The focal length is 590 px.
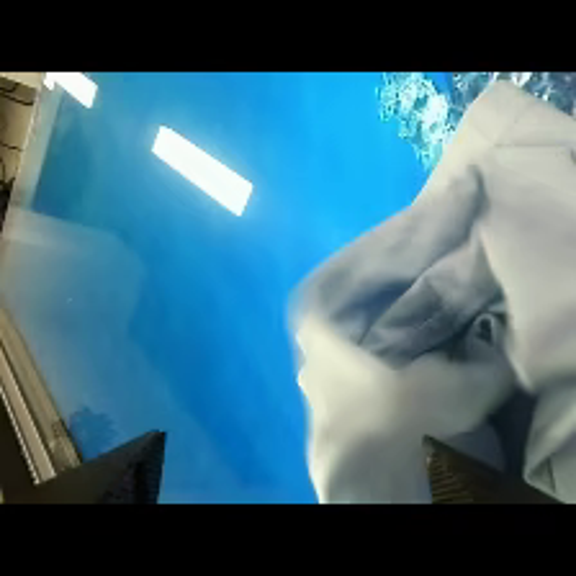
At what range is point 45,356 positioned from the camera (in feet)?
1.93

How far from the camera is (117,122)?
19.95 inches

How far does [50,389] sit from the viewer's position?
57.0cm

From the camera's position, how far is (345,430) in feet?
0.61

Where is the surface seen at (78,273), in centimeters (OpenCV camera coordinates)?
(-15.8, -4.3, 54.1)

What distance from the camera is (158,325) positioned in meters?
0.42

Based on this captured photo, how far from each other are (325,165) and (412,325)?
13.5 cm

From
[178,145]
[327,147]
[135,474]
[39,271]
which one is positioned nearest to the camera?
[135,474]

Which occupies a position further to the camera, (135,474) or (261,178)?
(261,178)

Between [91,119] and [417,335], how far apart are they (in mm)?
455

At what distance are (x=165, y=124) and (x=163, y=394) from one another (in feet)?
0.66

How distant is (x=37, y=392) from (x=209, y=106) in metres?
0.34

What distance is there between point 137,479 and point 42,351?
0.49 m

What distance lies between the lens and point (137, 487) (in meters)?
0.14

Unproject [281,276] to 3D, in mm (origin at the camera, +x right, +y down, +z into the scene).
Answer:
(17, -24, 322)

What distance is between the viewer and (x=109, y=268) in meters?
0.49

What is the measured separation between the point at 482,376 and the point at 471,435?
0.02 metres

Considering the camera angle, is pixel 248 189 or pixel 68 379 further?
pixel 68 379

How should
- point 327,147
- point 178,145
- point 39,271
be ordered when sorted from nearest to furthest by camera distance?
point 327,147 < point 178,145 < point 39,271

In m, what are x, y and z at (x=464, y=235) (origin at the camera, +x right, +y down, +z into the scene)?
(0.069, -0.028, 0.192)

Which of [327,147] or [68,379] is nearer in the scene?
[327,147]

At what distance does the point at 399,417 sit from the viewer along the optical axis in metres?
0.18

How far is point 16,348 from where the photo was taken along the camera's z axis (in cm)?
63.9
